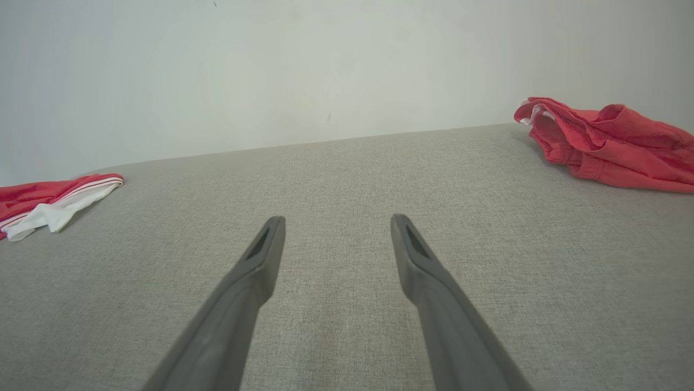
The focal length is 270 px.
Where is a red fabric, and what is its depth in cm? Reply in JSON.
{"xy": [622, 150], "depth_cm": 22.6}
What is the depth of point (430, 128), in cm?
59.2
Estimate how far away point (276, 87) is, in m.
0.58
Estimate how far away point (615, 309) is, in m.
0.16
